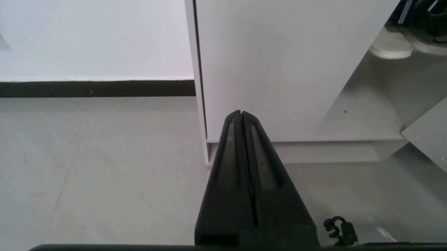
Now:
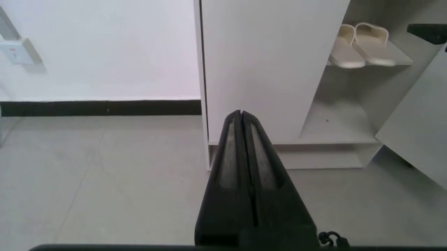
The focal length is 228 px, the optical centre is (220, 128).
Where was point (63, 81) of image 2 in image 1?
[32, 59]
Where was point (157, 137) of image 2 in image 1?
[149, 123]
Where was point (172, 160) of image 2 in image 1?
[166, 152]
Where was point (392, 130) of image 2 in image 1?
[425, 129]
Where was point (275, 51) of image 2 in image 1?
[297, 39]
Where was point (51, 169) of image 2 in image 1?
[30, 162]
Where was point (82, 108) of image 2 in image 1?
[61, 89]
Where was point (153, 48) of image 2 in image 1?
[137, 19]
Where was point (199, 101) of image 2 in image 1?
[196, 81]
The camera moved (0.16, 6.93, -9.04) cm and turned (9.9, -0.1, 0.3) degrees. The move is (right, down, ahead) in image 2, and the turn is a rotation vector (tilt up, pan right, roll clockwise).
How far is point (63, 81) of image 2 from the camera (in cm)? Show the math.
Match in image 1: (32, 59)
Lens distortion: small
With the camera's turn undone = (32, 59) rotated by (-9.9, 0.1, -0.3) degrees = (39, 101)
Shift in x = 39 - 63 = -24 px
Pixels from centre = 39 - 220 = -181 px
Depth = (focal length * move right - pixels from centre * move ahead) / shift = (228 * 0.16 - (-181) * (-9.04)) / (-24) = (36.48 - 1636.24) / (-24) = -1599.76 / (-24) = 66.7 cm
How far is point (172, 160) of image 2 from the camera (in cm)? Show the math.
Match in image 1: (166, 152)
Lens distortion: small
With the camera's turn undone = (166, 152) rotated by (-9.9, 0.1, -0.3) degrees = (165, 193)
Shift in y = 193 - 160 = 33 px
Pixels from centre = 193 - 128 = 65 px
Depth = (focal length * move down - pixels from centre * move ahead) / shift = (228 * 6.93 - 65 * (-9.04)) / 33 = (1580.04 - (-587.6)) / 33 = 2167.64 / 33 = 65.7 cm
